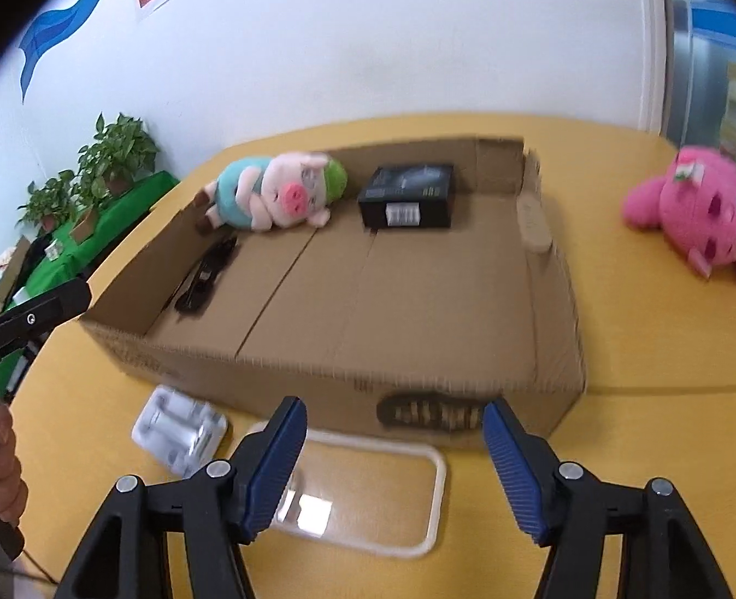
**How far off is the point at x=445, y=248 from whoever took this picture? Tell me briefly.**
The depth is 34.2 centimetres.

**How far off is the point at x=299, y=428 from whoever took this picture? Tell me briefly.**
The depth is 10.3 centimetres.

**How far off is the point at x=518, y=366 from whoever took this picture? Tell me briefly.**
The depth is 22.9 centimetres.

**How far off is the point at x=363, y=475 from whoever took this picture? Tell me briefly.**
The depth is 20.2 centimetres.

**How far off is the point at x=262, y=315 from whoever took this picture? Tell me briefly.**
The depth is 32.8 centimetres.

